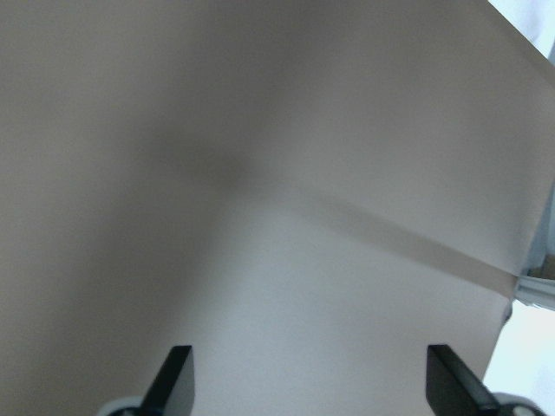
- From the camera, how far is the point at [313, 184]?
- 453 millimeters
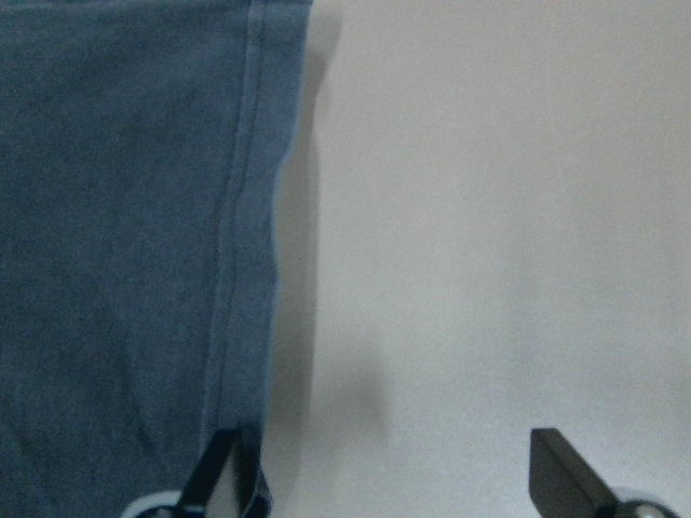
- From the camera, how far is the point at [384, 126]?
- 219 millimeters
